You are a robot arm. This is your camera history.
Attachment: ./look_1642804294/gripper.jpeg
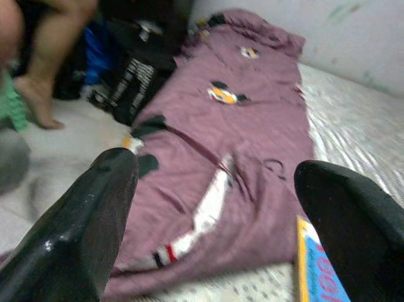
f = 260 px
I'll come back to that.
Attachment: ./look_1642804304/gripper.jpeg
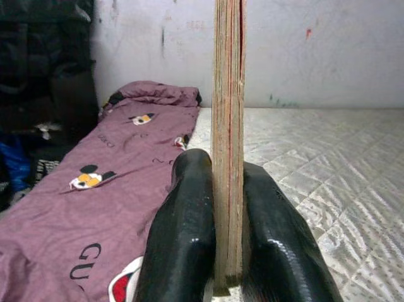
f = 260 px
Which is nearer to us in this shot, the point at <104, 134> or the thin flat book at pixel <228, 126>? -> thin flat book at pixel <228, 126>
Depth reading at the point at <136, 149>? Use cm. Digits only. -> 95.4
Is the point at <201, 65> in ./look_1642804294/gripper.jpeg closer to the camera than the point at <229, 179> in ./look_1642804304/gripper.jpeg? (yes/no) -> no
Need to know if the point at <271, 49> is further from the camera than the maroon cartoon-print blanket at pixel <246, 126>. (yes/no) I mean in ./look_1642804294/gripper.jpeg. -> yes
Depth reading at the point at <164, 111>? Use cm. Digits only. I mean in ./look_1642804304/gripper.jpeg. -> 128.1
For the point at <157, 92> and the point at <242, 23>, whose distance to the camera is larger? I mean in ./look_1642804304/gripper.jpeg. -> point at <157, 92>
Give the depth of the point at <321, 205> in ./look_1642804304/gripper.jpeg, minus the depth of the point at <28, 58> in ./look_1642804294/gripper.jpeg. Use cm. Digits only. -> -33.2
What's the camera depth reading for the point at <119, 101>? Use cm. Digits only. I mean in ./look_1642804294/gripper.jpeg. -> 117.6
